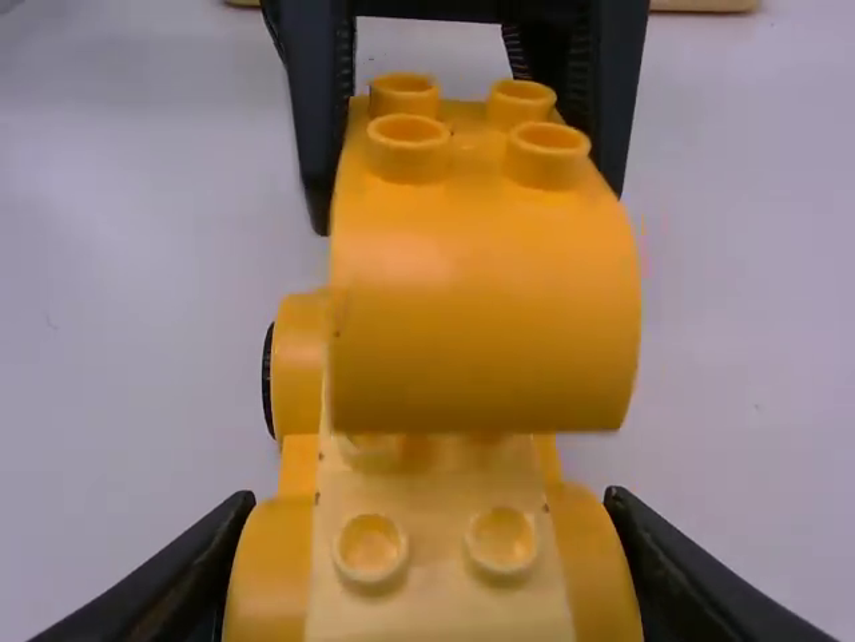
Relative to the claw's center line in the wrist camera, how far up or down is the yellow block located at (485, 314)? up by 5.1 cm
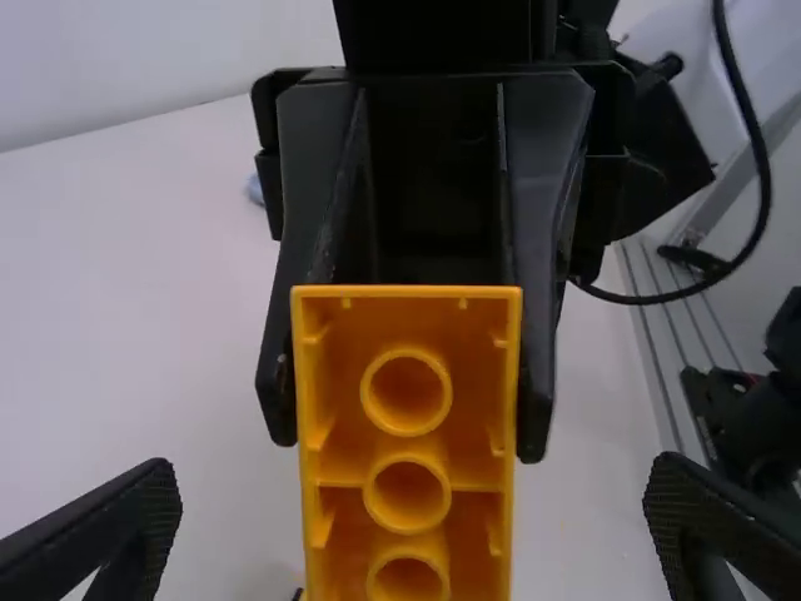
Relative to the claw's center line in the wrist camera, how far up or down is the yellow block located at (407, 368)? up by 3.0 cm
